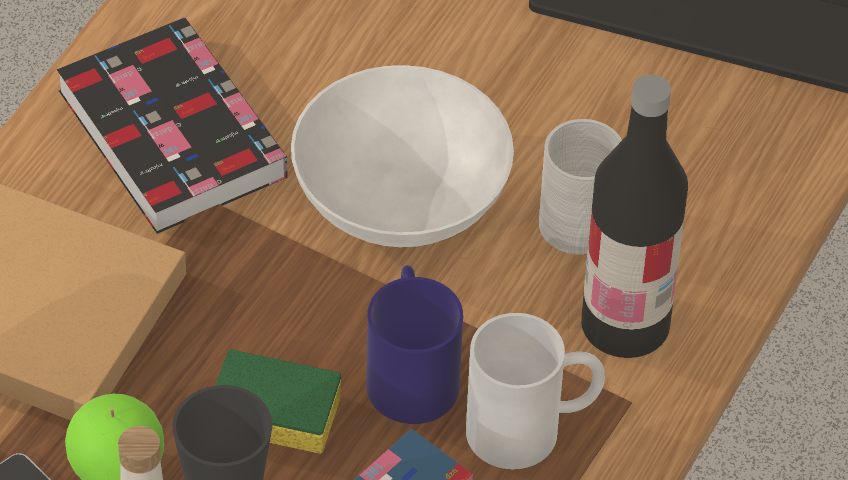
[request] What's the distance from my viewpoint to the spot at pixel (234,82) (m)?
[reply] roughly 3.1m
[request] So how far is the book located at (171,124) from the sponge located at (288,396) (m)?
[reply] roughly 0.3m
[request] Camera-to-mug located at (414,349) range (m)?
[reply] roughly 2.9m
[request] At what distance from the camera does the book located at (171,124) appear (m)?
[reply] roughly 3.0m
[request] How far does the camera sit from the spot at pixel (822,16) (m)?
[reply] roughly 3.1m
